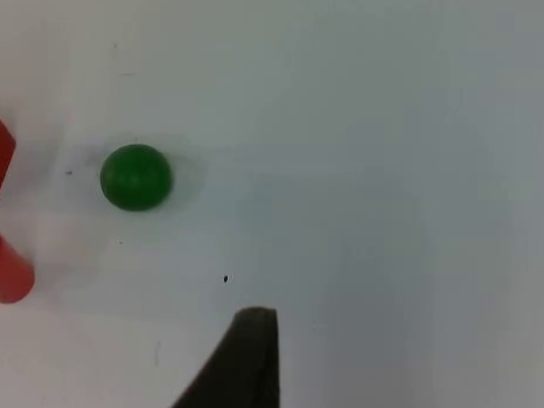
Measure the width of the green ball from the image.

1.8 in.

What's the z-distance of the green ball from the camera?

17.4 in.

